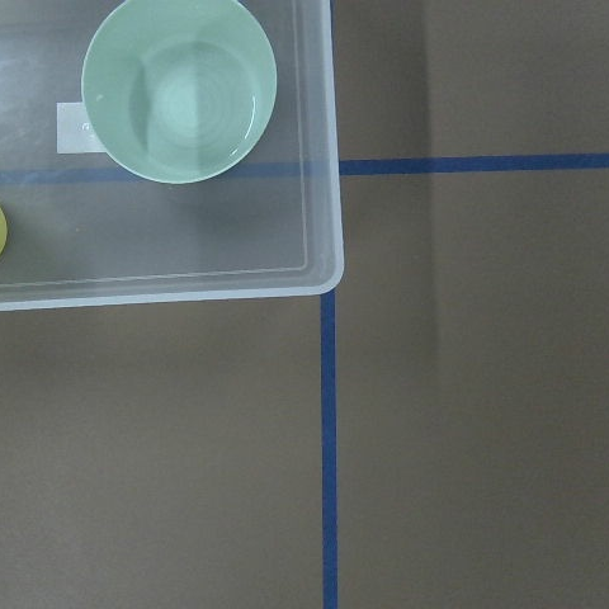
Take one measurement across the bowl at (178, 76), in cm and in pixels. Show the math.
Physical size ~ 12.2 cm
Edges: (83, 91), (275, 91)
Size in the image = 275 - 83 = 192 px
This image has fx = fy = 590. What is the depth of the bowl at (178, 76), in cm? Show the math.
Distance from the camera = focal length * physical size / size in the image = 590 * 12.2 / 192 = 37.5 cm
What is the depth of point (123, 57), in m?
0.391
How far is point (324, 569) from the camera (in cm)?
41.0
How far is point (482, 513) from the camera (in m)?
0.403
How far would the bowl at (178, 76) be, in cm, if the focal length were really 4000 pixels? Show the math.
Distance from the camera = focal length * physical size / size in the image = 4000 * 12.2 / 192 = 254.2 cm
